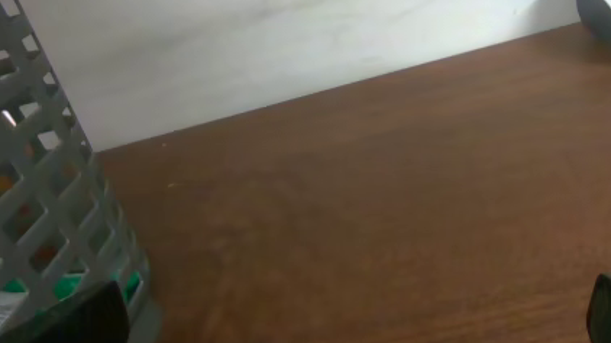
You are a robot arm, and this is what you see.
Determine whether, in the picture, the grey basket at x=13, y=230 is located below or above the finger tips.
above

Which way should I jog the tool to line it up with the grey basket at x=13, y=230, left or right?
left

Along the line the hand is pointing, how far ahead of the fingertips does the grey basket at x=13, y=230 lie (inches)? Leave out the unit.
5.0

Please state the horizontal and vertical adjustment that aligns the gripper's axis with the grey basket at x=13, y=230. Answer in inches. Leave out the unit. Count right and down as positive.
[-7.2, 3.1]

